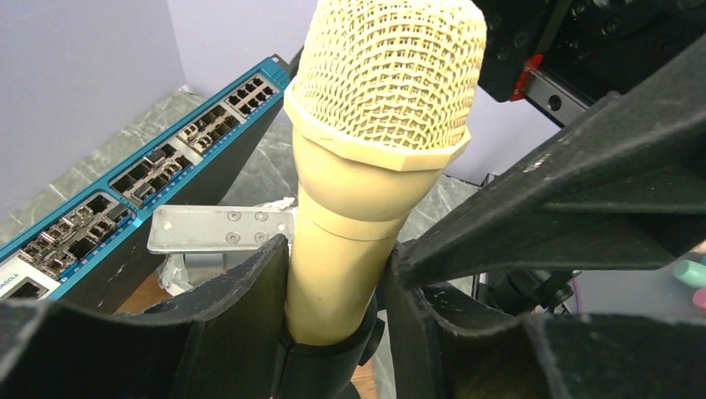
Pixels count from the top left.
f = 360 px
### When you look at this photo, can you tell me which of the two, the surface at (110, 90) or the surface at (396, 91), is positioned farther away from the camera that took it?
surface at (110, 90)

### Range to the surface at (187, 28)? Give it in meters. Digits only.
0.726

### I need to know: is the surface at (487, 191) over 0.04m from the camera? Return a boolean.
True

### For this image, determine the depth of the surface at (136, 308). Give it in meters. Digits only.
0.465

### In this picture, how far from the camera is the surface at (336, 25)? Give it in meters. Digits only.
0.074

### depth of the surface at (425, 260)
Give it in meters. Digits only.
0.084

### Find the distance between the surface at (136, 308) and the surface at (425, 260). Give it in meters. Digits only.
0.499

